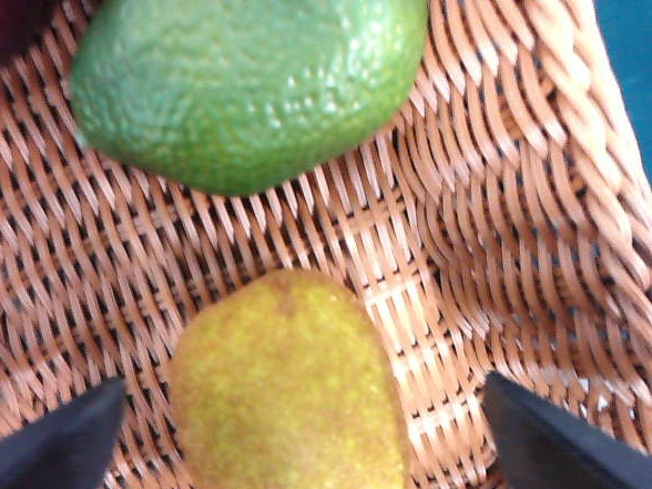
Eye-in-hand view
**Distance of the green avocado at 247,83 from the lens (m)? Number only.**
0.102

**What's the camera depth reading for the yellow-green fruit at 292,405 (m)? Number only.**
0.113

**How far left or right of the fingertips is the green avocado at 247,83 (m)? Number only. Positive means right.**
-0.013

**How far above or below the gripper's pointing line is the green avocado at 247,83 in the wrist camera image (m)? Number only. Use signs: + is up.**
+0.070

